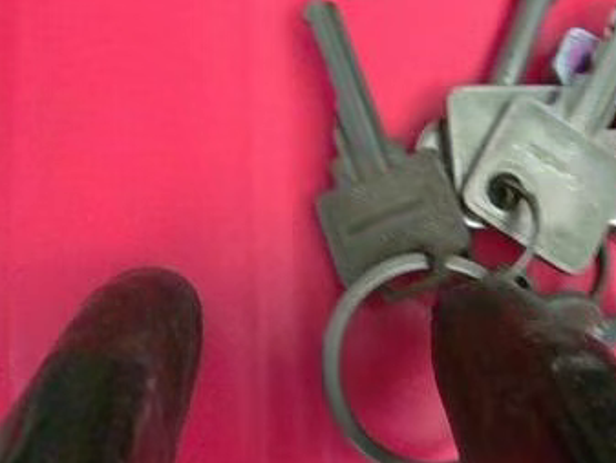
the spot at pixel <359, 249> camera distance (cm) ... 11
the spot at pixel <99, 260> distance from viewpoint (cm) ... 12
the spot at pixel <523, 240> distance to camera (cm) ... 11
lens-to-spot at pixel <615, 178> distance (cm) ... 11
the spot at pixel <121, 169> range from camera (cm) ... 13
